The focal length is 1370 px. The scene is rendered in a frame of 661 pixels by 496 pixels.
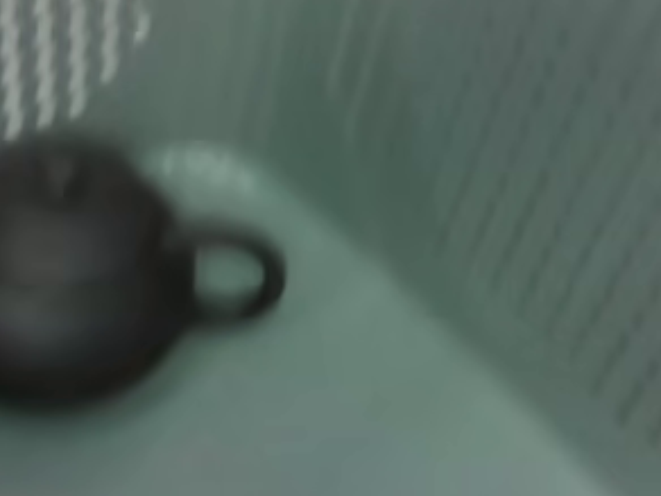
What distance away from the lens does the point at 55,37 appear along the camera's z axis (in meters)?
0.388

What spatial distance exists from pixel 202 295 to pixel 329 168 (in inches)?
2.31

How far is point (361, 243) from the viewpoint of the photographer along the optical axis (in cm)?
43.9

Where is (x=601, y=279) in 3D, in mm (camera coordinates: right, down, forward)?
(71, 8, 364)

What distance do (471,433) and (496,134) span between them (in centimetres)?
9.4

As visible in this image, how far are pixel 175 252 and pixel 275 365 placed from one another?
0.172ft

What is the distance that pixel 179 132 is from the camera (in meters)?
0.446

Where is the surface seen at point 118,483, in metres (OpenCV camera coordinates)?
(-0.059, 0.066, 0.380)

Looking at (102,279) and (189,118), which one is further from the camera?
(189,118)

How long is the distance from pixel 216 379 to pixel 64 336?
0.199 feet

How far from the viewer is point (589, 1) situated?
0.326 metres

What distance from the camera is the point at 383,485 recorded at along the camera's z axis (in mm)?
393

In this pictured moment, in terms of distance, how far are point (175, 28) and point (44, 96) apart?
4.5 centimetres

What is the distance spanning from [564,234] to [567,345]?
37 mm

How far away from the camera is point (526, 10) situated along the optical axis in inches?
13.46

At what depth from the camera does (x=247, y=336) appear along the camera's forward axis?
41.7 centimetres

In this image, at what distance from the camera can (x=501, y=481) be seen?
15.75 inches

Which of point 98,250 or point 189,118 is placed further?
point 189,118

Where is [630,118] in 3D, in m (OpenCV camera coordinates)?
(0.072, -0.031, 0.332)

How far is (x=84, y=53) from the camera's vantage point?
0.399 metres
